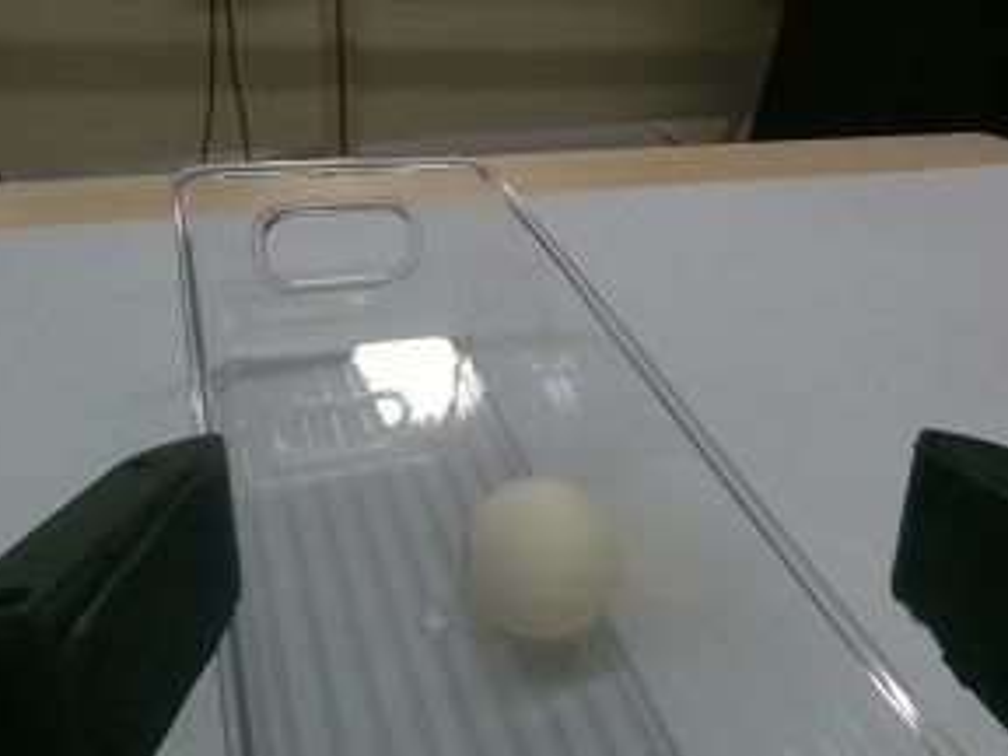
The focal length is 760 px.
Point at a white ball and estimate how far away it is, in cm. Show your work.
Pixel: (544, 558)
Endpoints: (463, 558), (621, 558)
Size in pixels = 621 − 463 = 158 px
Physical size ≈ 4.0 cm
Depth = focal length × physical size / size in pixels = 760 × 4.0 / 158 = 19.2 cm
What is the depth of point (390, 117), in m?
1.478
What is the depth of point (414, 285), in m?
0.280
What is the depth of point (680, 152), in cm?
53.4
